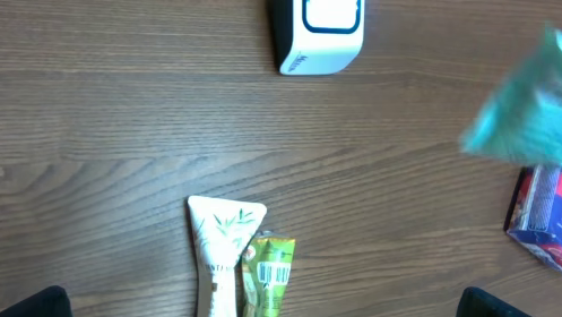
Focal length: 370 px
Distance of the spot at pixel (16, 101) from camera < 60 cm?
Yes
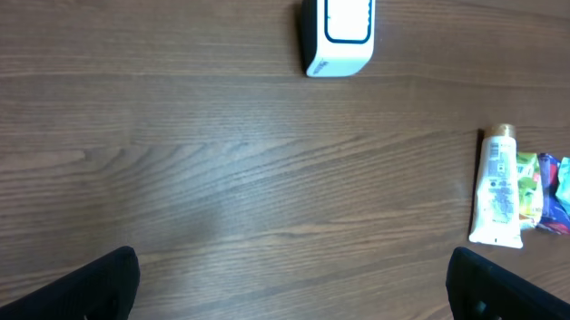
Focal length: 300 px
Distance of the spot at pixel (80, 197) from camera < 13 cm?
No
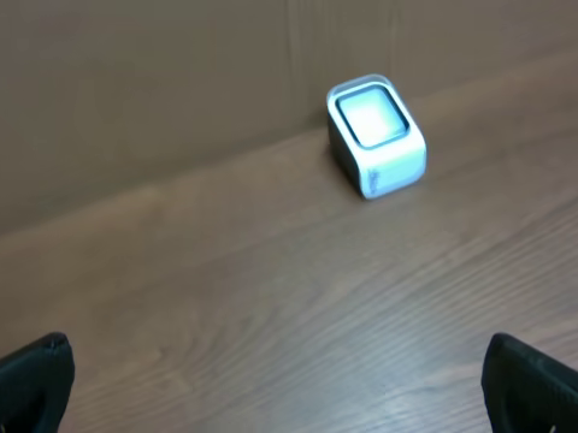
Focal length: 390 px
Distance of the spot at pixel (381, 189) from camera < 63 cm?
Yes
